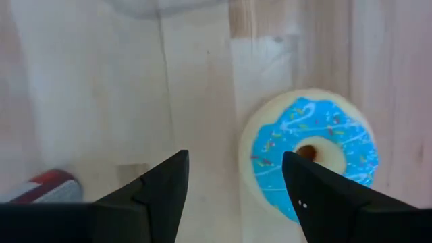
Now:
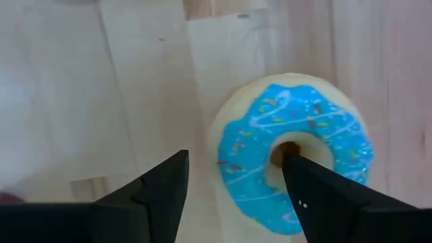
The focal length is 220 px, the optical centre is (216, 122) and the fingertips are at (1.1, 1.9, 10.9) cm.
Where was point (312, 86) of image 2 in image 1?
[333, 101]
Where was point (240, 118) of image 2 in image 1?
[273, 122]
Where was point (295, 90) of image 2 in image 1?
[319, 103]
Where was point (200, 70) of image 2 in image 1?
[237, 81]
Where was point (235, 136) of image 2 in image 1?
[268, 136]
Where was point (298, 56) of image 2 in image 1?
[320, 76]
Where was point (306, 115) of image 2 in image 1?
[327, 124]
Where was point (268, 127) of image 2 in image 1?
[295, 131]
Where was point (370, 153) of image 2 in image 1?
[376, 159]
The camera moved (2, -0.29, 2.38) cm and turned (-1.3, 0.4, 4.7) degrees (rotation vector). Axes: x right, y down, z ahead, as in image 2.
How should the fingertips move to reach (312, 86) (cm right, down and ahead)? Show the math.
In image 1: (333, 101)
Lens distortion: small
Corrected for the turn = (333, 101) rotated by (1.3, -0.4, -4.7) degrees = (329, 87)
Parallax in x = 329 - 312 = 17 px
Pixels from centre = 329 - 216 = 113 px
Depth = (focal length * move right - pixels from centre * move ahead) / parallax = (220 * 2 - 113 * 2.38) / 17 = (440 - 268.94) / 17 = 171.06 / 17 = 10.1 cm
Right of the camera = (x - centre x) * depth / focal length = (312 - 216) * 10.1 / 220 = 4.4 cm
Down from the camera = (y - centre y) * depth / focal length = (86 - 122) * 10.1 / 220 = -1.7 cm
Offset = (right, down, depth) - fingertips = (4.4, -1.7, 10.1) - (1.1, 1.9, 10.9) = (3.3, -3.6, -0.8) cm
Would the fingertips close on that exact spot? no
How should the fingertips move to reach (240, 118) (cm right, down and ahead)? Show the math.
In image 1: (273, 122)
Lens distortion: small
Corrected for the turn = (273, 122) rotated by (1.3, -0.4, -4.7) degrees = (271, 112)
Parallax in x = 271 - 240 = 31 px
Pixels from centre = 271 - 216 = 55 px
Depth = (focal length * move right - pixels from centre * move ahead) / parallax = (220 * 2 - 55 * 2.38) / 31 = (440 - 130.9) / 31 = 309.1 / 31 = 10.0 cm
Right of the camera = (x - centre x) * depth / focal length = (240 - 216) * 10.0 / 220 = 1.1 cm
Down from the camera = (y - centre y) * depth / focal length = (118 - 122) * 10.0 / 220 = -0.2 cm
Offset = (right, down, depth) - fingertips = (1.1, -0.2, 10.0) - (1.1, 1.9, 10.9) = (0.0, -2.1, -0.9) cm
Would the fingertips close on that exact spot? no
